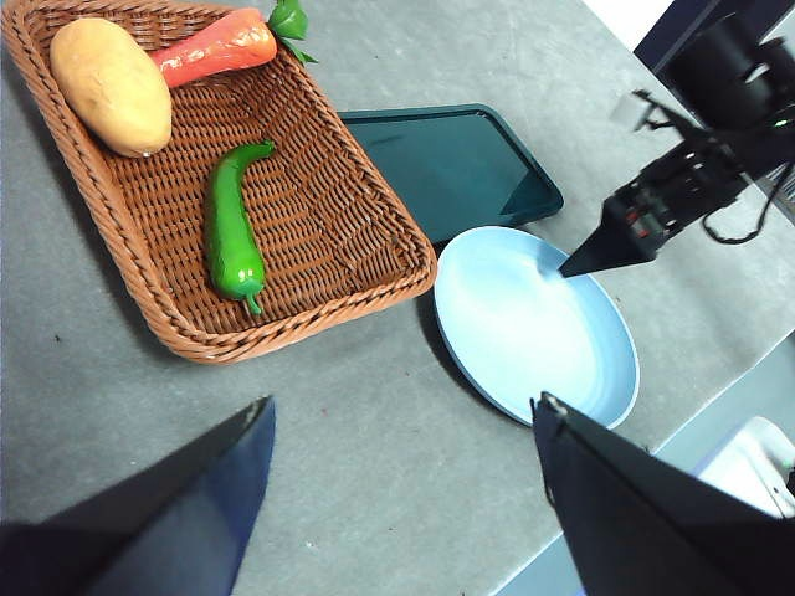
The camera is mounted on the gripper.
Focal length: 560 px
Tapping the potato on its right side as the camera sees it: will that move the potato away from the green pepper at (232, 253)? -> Yes.
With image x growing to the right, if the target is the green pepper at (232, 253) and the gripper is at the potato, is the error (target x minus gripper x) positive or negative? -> Positive.
